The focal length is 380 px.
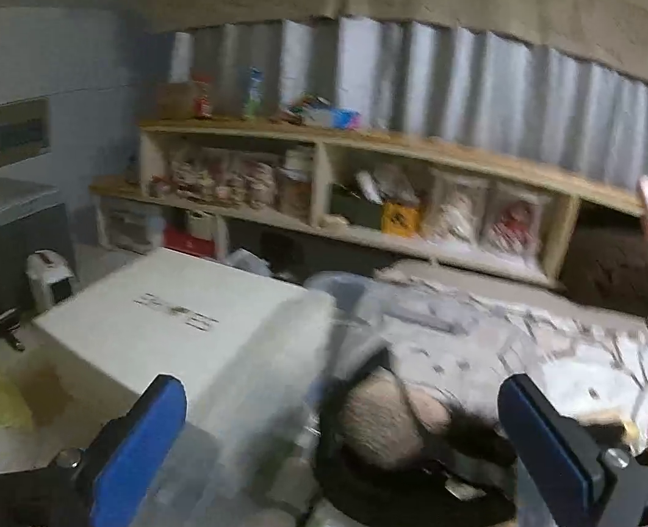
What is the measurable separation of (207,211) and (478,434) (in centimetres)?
109.1

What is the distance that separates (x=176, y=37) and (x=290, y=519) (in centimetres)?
164.4

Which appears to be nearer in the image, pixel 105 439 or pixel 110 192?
pixel 105 439

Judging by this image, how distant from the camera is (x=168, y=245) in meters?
1.353

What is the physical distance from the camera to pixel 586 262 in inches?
30.93

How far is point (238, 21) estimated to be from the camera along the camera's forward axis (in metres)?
1.161

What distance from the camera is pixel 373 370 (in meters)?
0.243

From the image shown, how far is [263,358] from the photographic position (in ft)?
1.203

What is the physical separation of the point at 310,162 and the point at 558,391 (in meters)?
0.839

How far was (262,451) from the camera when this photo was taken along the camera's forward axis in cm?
37.0

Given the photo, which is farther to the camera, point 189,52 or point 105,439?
point 189,52

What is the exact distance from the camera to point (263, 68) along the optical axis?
1.220m

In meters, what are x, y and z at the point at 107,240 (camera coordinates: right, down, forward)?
(-0.941, -0.104, 1.439)

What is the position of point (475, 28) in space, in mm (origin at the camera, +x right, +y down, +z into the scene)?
(459, -734, 930)

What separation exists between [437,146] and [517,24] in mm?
532

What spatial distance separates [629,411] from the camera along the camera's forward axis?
49.0 cm

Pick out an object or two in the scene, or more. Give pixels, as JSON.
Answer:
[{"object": "clear bin", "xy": [245, 402]}]

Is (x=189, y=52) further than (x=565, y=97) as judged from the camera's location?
Yes
